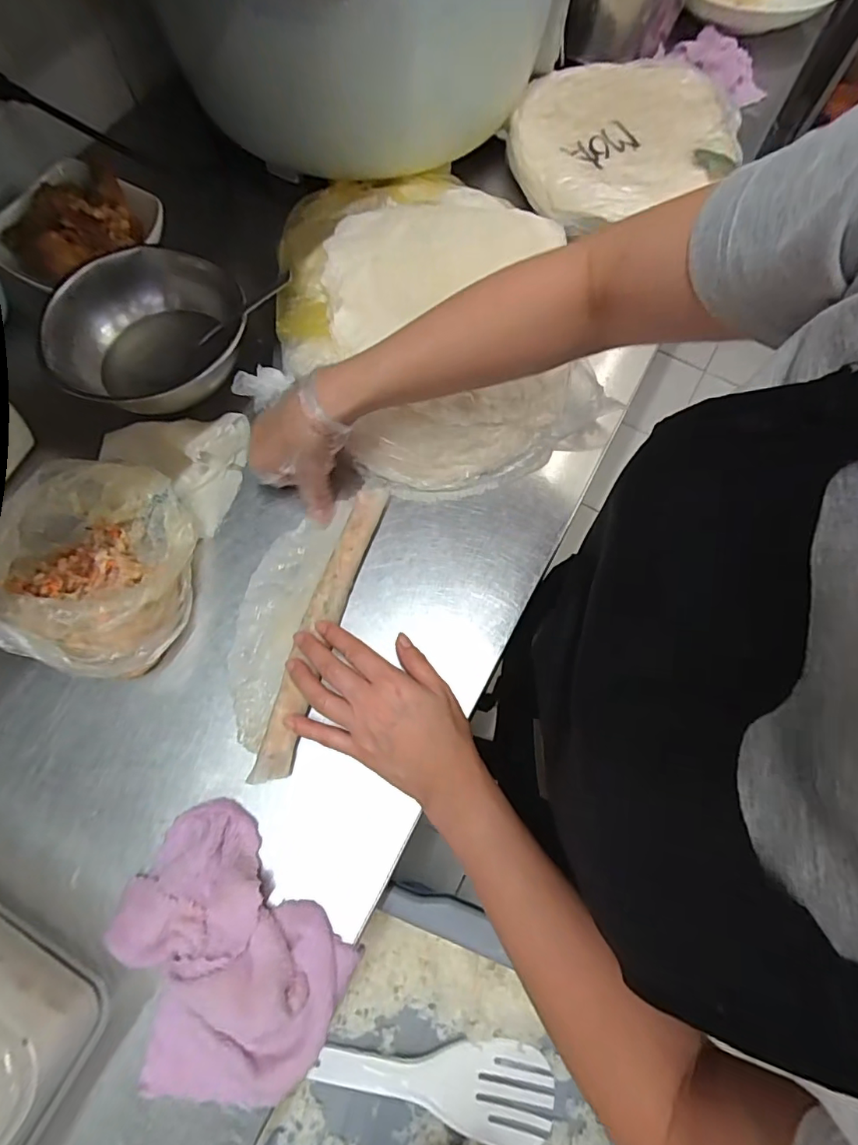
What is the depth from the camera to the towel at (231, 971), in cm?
34.2
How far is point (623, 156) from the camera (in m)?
0.57
